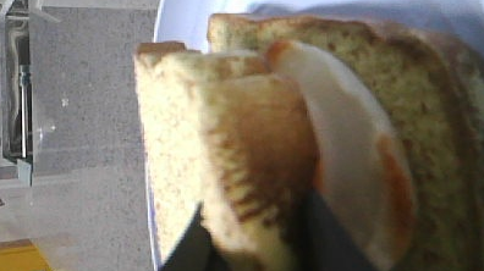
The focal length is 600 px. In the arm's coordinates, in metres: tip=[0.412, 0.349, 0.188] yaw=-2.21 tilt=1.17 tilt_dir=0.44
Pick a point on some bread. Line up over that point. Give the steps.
Bread: at (465, 269)
Where the gripper would land: (388, 229)
Gap right in the picture ≈ 0.013 m
Gap up in the picture ≈ -0.007 m
Picture right, in the arm's axes = (cos(yaw), sin(yaw)) = (cos(-2.21), sin(-2.21)) = (-0.597, -0.803)
Picture up, in the arm's axes = (-sin(yaw), cos(yaw)) = (0.803, -0.597)
Move = gap right × picture right + gap up × picture up = 0.013 × (-0.597, -0.803) + (-0.007) × (0.803, -0.597) = (-0.013, -0.006) m
Goal = tip + move = (0.412, 0.349) + (-0.013, -0.006) = (0.399, 0.343) m
Length of the move = √((-0.013)² + (-0.006)²) = 0.014 m
Lined up to begin with (within 0.02 m)? 0.014 < 0.02, so yes
